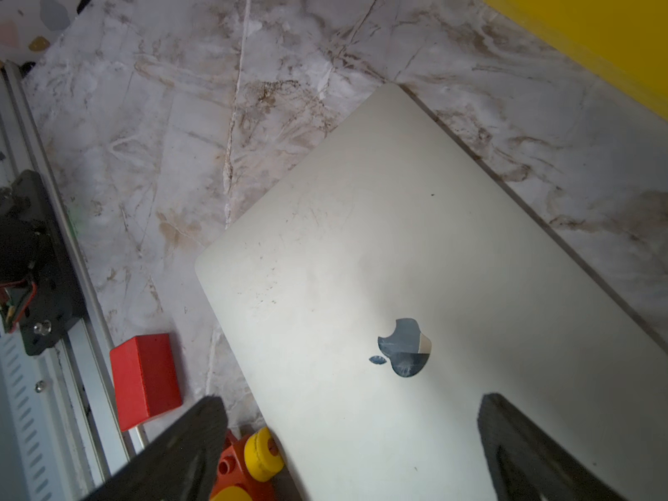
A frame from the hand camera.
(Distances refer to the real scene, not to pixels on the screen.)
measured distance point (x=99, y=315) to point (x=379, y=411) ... 27.9cm
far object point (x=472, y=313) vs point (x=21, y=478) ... point (x=21, y=478)
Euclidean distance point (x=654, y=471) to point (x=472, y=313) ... 10.7cm
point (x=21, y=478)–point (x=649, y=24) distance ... 59.1cm
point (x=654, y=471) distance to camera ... 13.0cm
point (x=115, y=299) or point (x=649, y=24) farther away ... point (x=115, y=299)
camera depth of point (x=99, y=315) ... 28.8cm
